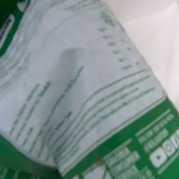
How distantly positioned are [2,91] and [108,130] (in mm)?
39

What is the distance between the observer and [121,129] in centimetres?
6.3

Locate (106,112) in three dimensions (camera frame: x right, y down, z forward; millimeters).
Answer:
(5, 6, 64)

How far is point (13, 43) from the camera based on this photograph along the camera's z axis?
0.266ft

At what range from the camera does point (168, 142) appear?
62mm

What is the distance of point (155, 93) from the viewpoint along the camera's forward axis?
65 mm

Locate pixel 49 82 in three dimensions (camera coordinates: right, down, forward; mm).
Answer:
(-11, -2, 73)

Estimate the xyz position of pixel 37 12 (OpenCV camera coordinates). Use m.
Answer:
(-0.015, -0.022, 0.075)

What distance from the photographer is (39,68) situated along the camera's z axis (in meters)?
0.074

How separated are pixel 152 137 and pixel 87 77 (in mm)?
24

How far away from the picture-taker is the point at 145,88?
0.213ft

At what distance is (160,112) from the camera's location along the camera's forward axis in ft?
0.210

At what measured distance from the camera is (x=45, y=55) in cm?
7.3

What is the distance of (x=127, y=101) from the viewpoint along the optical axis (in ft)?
0.210
